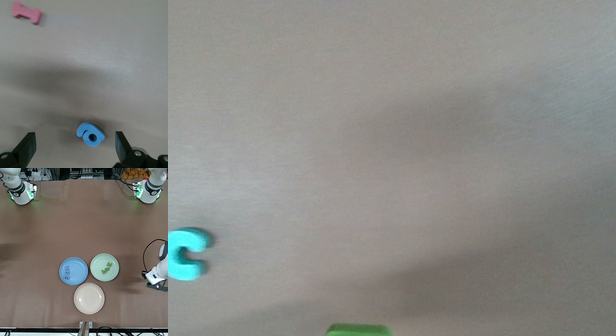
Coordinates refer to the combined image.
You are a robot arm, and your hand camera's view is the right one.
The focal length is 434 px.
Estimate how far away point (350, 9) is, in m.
0.199
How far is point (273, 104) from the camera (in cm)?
20.4
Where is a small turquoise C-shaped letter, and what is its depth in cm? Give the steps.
Pixel: (183, 254)
Edges: (183, 228), (183, 280)
Size in pixels = 280 − 228 = 52 px
Real size ≈ 2.6 cm
Depth = focal length × real size ÷ size in pixels = 434 × 2.6 ÷ 52 = 21.7 cm
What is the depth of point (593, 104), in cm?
20.6
